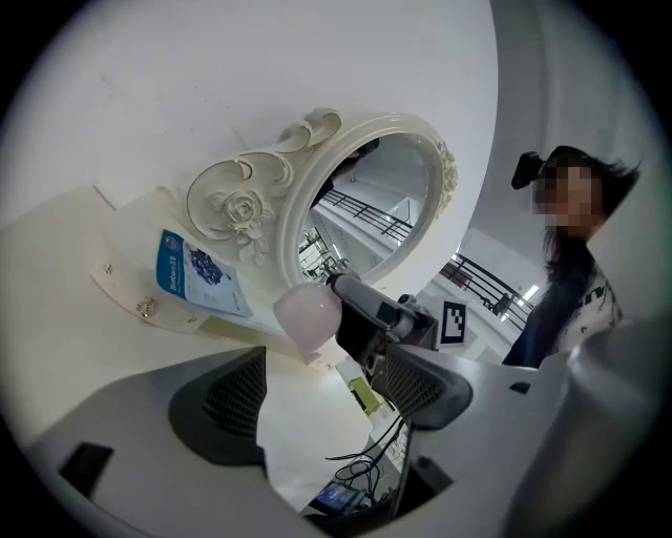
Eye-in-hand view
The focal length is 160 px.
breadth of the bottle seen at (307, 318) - 69 mm
